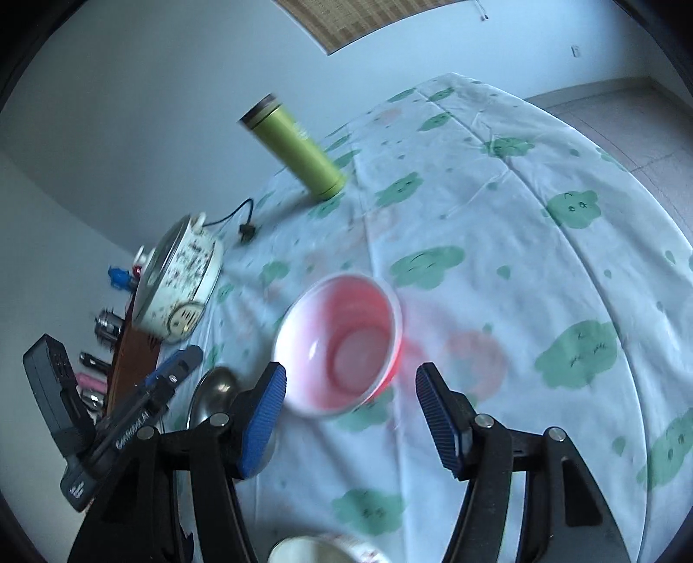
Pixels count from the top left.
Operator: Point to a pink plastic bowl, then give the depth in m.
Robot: [342, 347], 0.25 m
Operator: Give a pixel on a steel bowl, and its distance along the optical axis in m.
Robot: [215, 393], 0.26 m
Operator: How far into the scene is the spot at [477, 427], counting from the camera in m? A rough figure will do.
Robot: approximately 0.07 m
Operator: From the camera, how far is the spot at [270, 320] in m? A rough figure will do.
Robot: approximately 0.33 m
